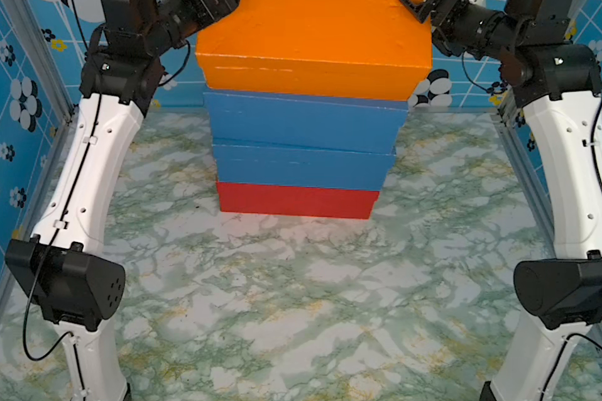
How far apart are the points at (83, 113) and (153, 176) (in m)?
0.582
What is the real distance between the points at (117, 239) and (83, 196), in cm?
53.2
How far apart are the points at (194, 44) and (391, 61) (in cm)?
28.1
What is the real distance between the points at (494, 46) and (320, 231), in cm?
53.6
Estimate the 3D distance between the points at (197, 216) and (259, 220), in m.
0.138
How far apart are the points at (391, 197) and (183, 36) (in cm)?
64.0
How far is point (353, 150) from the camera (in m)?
0.837
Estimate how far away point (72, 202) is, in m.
0.492
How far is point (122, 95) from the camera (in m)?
0.534
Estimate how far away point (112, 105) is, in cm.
53.2
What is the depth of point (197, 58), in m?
0.670
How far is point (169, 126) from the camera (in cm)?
119.6
